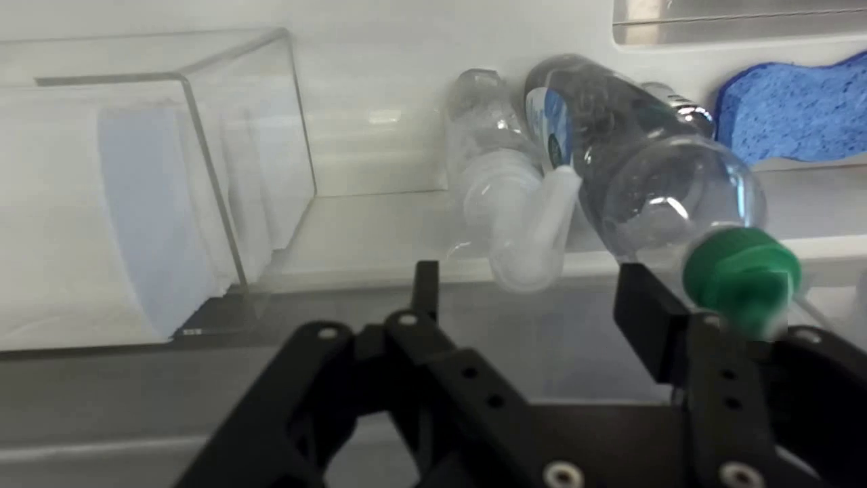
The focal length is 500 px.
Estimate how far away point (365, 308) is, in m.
0.27
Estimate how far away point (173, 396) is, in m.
0.21
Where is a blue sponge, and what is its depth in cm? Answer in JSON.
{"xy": [790, 107], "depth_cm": 32.5}
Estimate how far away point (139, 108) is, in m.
0.16
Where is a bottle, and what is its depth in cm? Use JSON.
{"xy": [669, 194], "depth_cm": 17.0}
